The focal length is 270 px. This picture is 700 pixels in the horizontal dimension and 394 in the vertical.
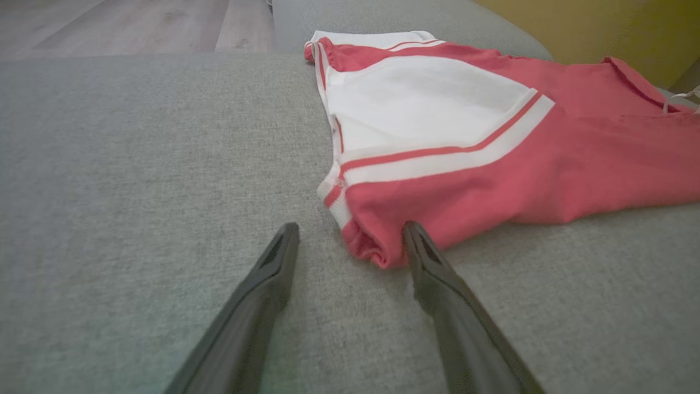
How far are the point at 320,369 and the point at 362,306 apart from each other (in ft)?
0.076

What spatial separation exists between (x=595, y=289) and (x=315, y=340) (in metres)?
0.116

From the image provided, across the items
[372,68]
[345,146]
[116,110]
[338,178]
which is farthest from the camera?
[372,68]

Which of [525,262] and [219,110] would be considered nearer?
[525,262]

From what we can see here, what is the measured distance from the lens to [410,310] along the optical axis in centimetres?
9.2

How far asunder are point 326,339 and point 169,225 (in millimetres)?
74

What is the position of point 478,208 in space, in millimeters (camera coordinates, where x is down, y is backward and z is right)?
(0, -110, 53)

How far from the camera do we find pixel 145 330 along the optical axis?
78 millimetres

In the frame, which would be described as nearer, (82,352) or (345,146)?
(82,352)

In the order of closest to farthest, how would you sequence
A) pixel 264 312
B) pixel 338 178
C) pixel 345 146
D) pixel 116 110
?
pixel 264 312 → pixel 338 178 → pixel 345 146 → pixel 116 110

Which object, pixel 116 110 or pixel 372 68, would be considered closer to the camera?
pixel 116 110

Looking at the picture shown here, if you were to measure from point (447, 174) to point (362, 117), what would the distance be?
63mm

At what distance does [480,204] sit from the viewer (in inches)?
4.38

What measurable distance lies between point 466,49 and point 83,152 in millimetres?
321

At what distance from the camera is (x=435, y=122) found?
148 millimetres

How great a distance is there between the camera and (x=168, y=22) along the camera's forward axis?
1299 millimetres

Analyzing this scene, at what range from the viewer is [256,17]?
1.499 metres

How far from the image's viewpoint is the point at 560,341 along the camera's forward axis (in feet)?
0.302

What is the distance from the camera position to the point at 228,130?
0.470 ft

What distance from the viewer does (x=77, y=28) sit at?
1.144 m

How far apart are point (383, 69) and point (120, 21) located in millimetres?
1788

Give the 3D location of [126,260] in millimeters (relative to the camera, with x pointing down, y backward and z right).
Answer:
(18, -91, -78)

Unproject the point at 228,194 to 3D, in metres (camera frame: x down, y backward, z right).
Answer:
(-0.006, -0.114, -0.052)
